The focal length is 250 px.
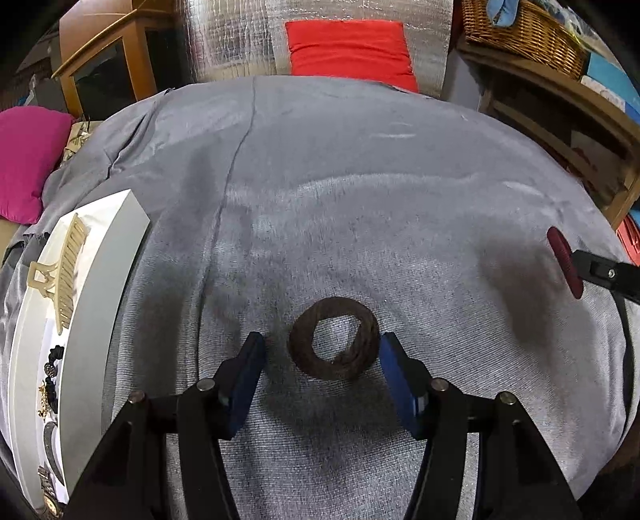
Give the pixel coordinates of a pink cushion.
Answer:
[24, 159]

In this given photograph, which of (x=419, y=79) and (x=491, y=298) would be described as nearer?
(x=491, y=298)

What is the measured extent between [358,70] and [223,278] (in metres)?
0.731

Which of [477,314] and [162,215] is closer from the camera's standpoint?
[477,314]

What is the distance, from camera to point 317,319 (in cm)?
13.4

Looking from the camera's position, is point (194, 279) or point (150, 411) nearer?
point (150, 411)

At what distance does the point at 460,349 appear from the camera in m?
0.120

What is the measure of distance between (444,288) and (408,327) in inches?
1.56

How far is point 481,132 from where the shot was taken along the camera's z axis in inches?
13.02

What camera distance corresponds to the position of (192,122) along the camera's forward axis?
369 millimetres

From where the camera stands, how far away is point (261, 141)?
296 millimetres

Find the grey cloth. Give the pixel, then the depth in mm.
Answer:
[360,199], 202 mm

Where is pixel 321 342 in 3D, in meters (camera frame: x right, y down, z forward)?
(0.001, 0.036, 0.127)

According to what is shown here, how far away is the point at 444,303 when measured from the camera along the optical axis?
5.44 inches

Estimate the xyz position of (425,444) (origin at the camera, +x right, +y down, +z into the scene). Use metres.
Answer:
(0.053, 0.085, 0.092)

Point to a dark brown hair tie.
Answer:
[334, 338]

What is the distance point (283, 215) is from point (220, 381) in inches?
5.94

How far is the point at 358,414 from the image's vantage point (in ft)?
0.343

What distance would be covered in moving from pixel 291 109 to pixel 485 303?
0.459 meters

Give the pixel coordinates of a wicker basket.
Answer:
(524, 31)

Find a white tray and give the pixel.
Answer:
(107,288)

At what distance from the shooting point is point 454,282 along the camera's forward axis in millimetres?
147

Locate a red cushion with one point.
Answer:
[350, 50]
